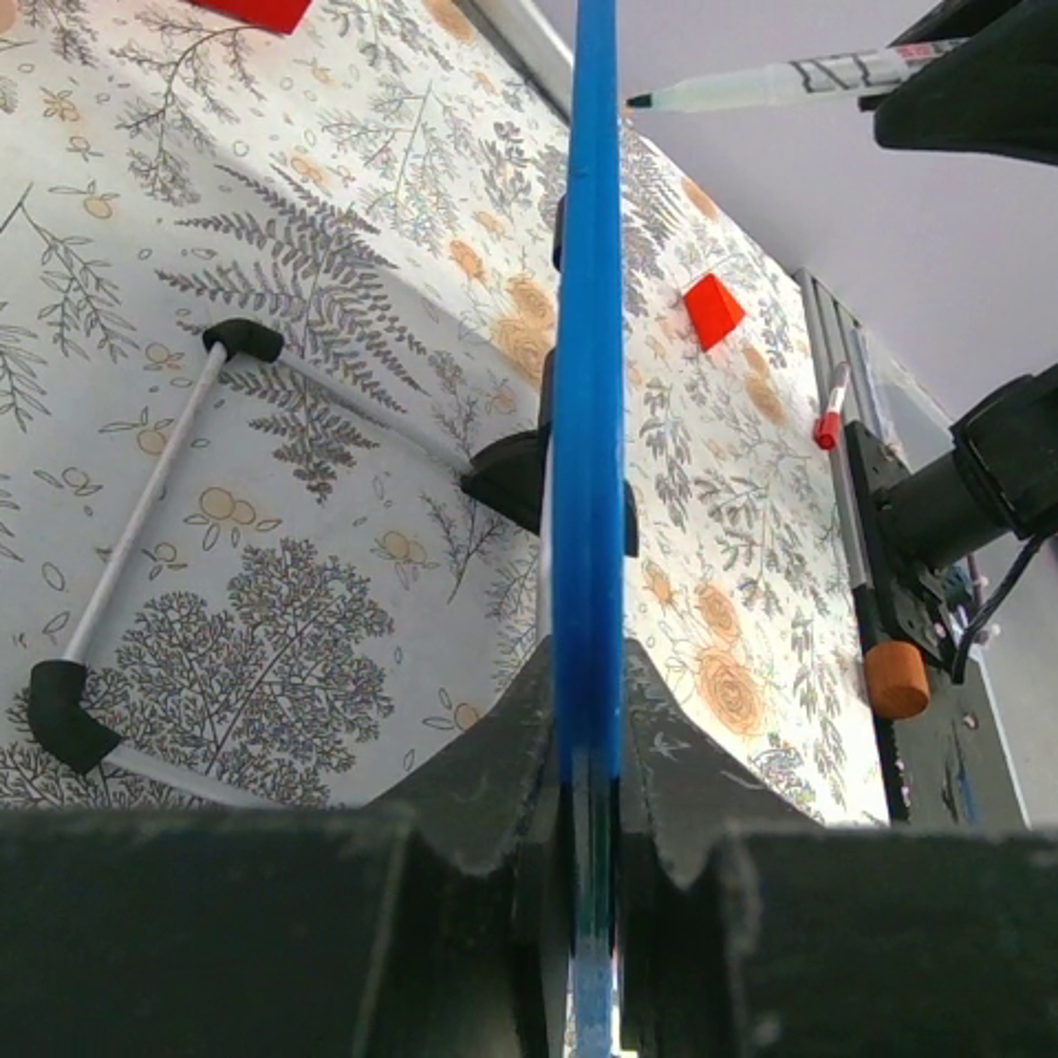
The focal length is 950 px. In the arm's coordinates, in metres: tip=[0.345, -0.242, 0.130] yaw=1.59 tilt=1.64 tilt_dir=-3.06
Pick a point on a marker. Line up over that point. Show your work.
Marker: pixel (862, 71)
Going straight down, the gripper lands at: (244, 905)
Error right in the image ≈ 0.026 m
Error up in the image ≈ 0.157 m
Image right, in the arm's axes = (cos(yaw), sin(yaw)) = (cos(1.59), sin(1.59)) = (-0.019, 1.000)
Image up, in the arm's axes = (-sin(yaw), cos(yaw)) = (-1.000, -0.019)
Move = error right · image right + error up · image up = 0.026 · (-0.019, 1.000) + 0.157 · (-1.000, -0.019) = (-0.157, 0.023) m
New position = tip + move = (0.345, -0.242) + (-0.157, 0.023) = (0.188, -0.219) m
Distance to move = √((-0.157)² + 0.023²) = 0.159 m
Lined up before the move (within 0.02 m)? 0.159 ≥ 0.02, so no
